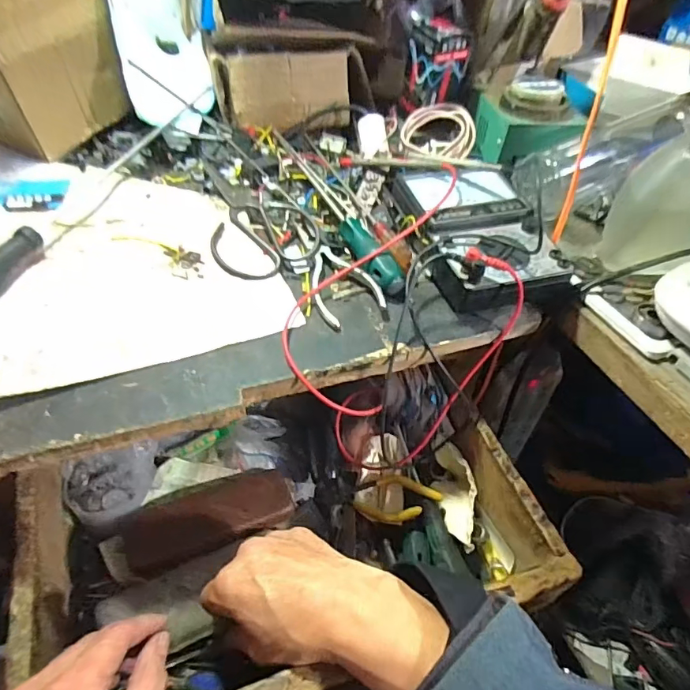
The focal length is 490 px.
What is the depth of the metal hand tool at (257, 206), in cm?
50.7
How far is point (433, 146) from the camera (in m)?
0.568
